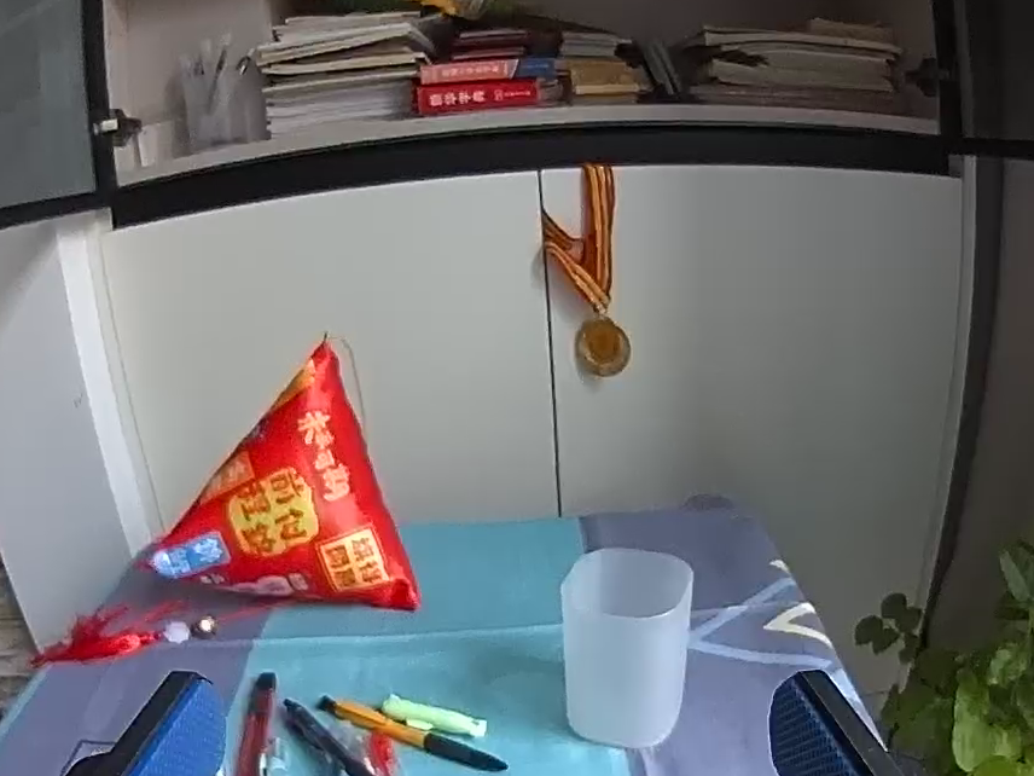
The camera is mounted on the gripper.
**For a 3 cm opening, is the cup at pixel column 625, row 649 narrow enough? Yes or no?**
no

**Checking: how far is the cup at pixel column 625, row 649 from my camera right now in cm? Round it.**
37 cm

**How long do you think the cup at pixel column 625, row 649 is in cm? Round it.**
11 cm

